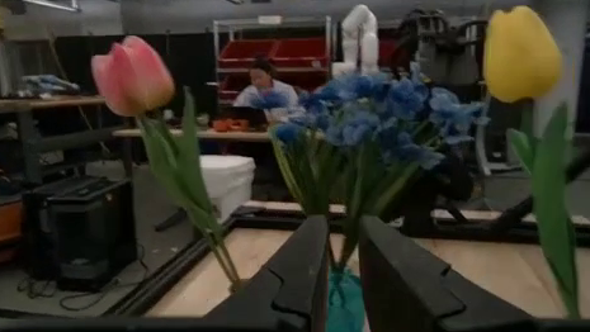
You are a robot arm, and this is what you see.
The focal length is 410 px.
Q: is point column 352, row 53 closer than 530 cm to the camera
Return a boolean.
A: True
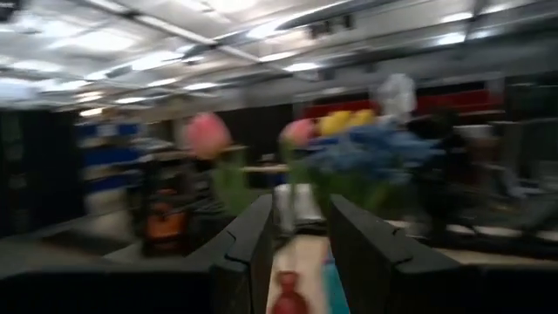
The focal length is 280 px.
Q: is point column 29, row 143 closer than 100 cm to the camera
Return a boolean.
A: False
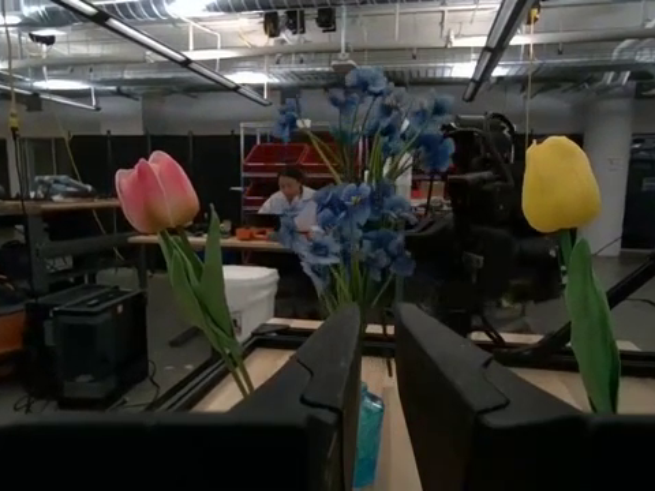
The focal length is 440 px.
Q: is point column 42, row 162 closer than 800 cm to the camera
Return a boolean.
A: True
